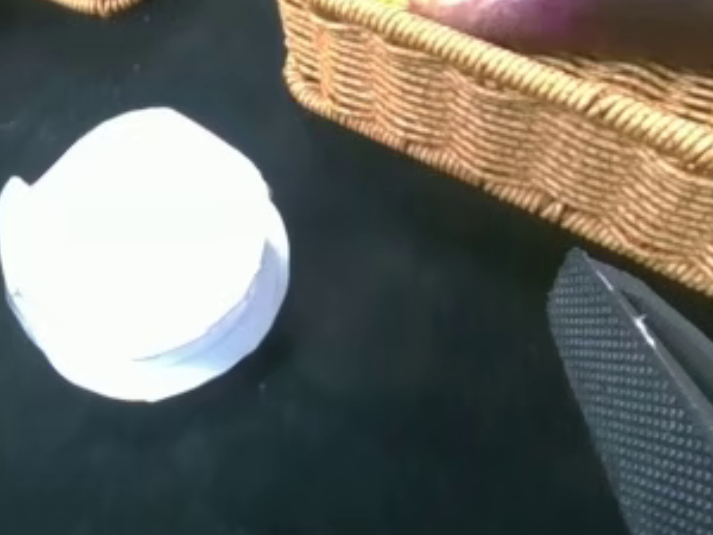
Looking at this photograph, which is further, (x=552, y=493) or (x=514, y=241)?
(x=514, y=241)

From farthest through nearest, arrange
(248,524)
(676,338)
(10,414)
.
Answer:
1. (10,414)
2. (248,524)
3. (676,338)

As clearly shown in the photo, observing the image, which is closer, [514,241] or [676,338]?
[676,338]

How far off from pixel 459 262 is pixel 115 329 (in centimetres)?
12.4

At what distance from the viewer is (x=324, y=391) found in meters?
0.268

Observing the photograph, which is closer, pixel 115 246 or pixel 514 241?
pixel 115 246

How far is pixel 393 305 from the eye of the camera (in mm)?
281

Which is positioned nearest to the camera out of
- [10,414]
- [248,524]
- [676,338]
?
[676,338]

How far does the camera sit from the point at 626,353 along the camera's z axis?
0.336 feet

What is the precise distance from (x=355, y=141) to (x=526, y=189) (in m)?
0.069

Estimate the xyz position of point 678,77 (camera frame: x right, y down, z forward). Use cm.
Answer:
(11.4, -6.8, 30.9)

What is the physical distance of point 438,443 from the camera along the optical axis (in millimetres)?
257

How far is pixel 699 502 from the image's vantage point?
3.41 inches

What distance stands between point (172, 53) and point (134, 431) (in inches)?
6.94

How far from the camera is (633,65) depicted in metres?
0.312

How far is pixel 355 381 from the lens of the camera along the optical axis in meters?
0.269

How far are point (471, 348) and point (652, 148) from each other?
8.3cm

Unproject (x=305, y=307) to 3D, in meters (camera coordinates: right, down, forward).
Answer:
(-0.019, 0.015, 0.283)

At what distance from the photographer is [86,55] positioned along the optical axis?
0.352 meters

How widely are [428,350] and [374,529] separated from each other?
6.3 centimetres

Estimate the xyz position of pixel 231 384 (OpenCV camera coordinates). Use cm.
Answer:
(-4.5, 4.1, 27.1)

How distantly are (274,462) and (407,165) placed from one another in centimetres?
12.6

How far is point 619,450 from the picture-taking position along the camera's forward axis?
0.338ft
